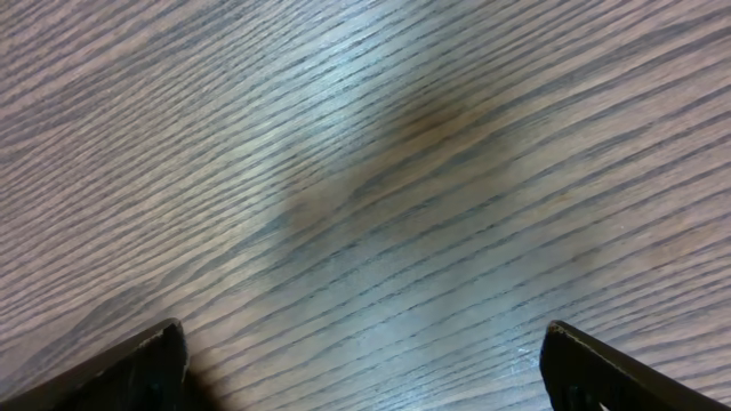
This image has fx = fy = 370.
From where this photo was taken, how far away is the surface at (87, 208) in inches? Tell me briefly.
Approximately 6.8 in.
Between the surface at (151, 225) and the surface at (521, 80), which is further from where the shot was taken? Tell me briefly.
the surface at (151, 225)
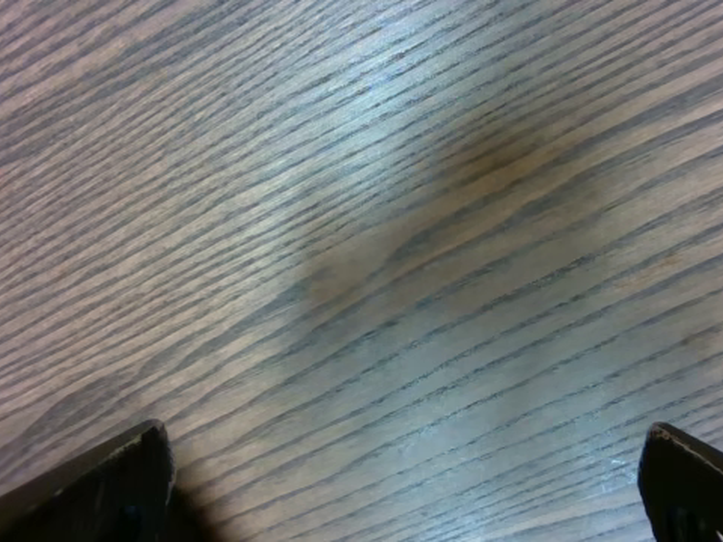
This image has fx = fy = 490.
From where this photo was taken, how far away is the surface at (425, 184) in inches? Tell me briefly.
Approximately 6.0 in.
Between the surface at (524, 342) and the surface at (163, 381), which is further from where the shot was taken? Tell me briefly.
the surface at (163, 381)
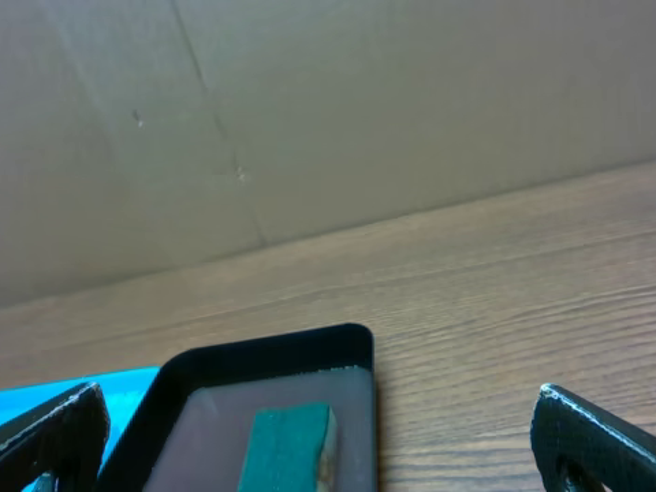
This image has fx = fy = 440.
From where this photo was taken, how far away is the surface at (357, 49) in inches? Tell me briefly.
Approximately 20.6 in.
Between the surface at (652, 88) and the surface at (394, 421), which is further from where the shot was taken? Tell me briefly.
the surface at (652, 88)
